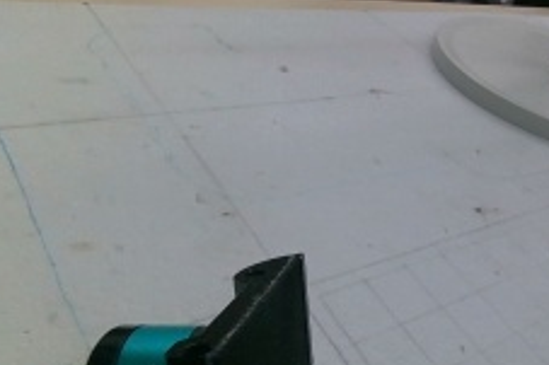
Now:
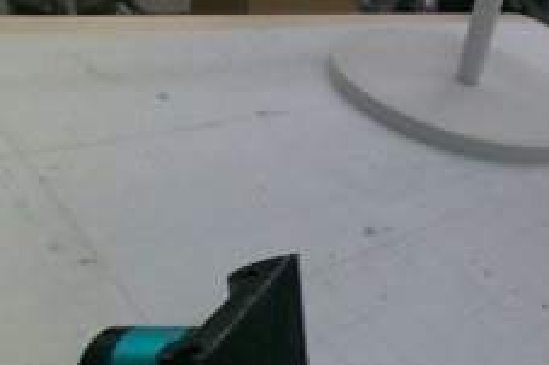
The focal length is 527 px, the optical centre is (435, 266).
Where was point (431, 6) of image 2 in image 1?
[507, 1]
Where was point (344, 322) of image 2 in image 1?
[460, 293]
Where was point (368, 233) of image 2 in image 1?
[478, 211]
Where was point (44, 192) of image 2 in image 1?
[188, 148]
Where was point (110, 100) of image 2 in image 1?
[238, 69]
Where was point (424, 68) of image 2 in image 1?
[525, 59]
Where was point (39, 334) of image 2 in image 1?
[192, 275]
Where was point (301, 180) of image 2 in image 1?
[413, 156]
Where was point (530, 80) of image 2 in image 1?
out of view
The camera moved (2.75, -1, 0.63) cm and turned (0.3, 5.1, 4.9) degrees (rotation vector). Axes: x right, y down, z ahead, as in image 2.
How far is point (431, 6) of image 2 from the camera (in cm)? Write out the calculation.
Same point in image 1: (507, 1)
Lens distortion: small
Corrected for the turn = (507, 1) rotated by (-0.3, -5.1, -4.9) degrees = (437, 3)
Parallax in x = 437 - 431 = 6 px, too small to triangulate
Depth: about 249.3 cm
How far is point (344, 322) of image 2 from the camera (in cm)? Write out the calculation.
Same point in image 1: (460, 293)
Lens distortion: small
Corrected for the turn = (460, 293) rotated by (-0.3, -5.1, -4.9) degrees = (415, 296)
Parallax in x = 415 - 344 = 71 px
Pixels from centre = 415 - 435 = -20 px
Depth = (focal length * move right - pixels from centre * move ahead) / parallax = (527 * 2.75 - (-20) * 0.63) / 71 = (1449.25 - (-12.6)) / 71 = 1461.85 / 71 = 20.6 cm
